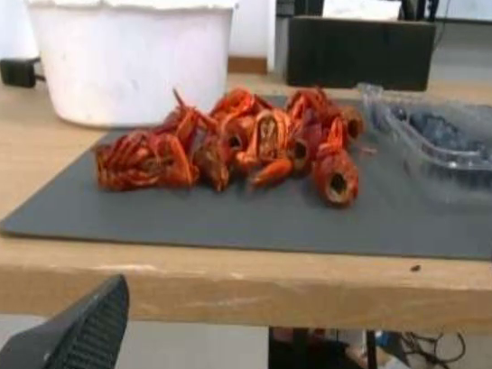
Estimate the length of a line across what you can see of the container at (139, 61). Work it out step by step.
Physical size ≈ 18.6 cm
Edge pixels: (41, 60), (227, 62)
Size in pixels = sqrt((227 - 41)^2 + (62 - 60)^2) = 186 px
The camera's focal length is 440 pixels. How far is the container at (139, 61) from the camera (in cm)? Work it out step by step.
Distance from the camera = focal length * physical size / size in pixels = 440 * 18.6 / 186 = 44.0 cm
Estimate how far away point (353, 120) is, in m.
0.393
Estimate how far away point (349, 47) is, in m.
0.680
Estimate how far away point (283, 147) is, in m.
0.346
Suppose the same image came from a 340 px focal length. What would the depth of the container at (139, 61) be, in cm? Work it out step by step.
Distance from the camera = focal length * physical size / size in pixels = 340 * 18.6 / 186 = 34.0 cm
